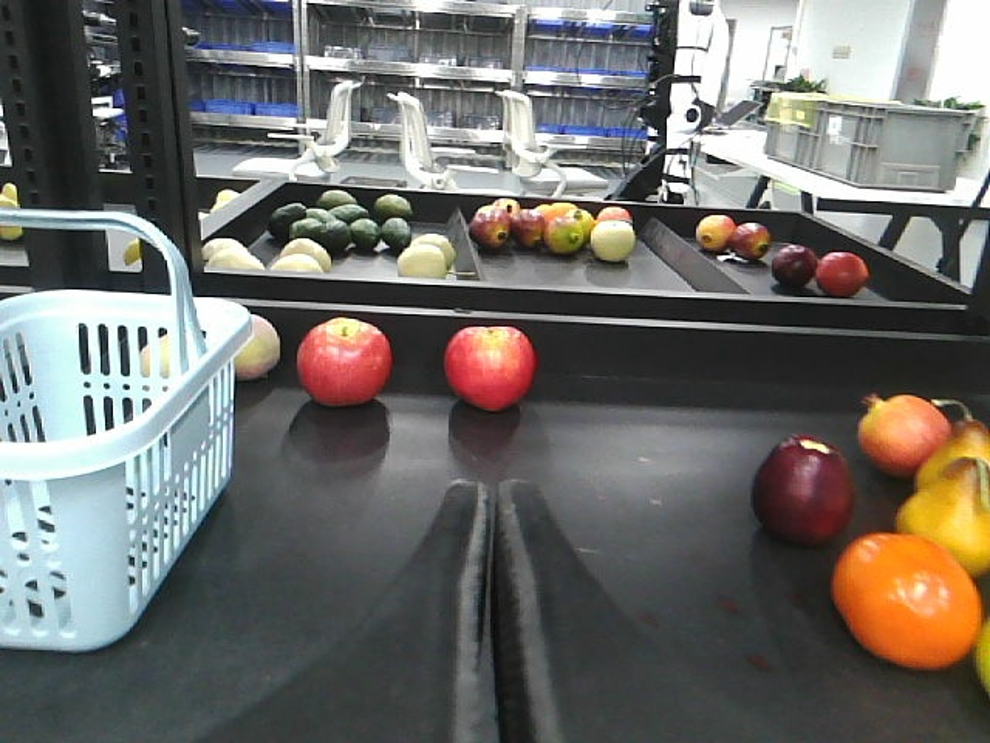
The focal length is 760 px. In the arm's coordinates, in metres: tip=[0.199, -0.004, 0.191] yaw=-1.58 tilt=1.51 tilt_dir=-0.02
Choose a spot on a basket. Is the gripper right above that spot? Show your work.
Basket: pixel (115, 441)
Spot straight below the gripper: below the image
Offset right in the image ~ -0.182 m
Offset up in the image ~ 0.259 m
Image right, in the arm's axes = (cos(yaw), sin(yaw)) = (cos(-1.58), sin(-1.58)) = (-0.009, -1.000)
Image up, in the arm's axes = (-sin(yaw), cos(yaw)) = (1.000, -0.009)
Move = offset right * image right + offset up * image up = -0.182 * (-0.009, -1.000) + 0.259 * (1.000, -0.009) = (0.261, 0.180) m
New position = tip + move = (0.199, -0.004) + (0.261, 0.180) = (0.460, 0.176) m
Length of the move = sqrt(0.261**2 + 0.180**2) = 0.317 m
Lined up (within 0.02 m)? 0.317 >= 0.02, so no
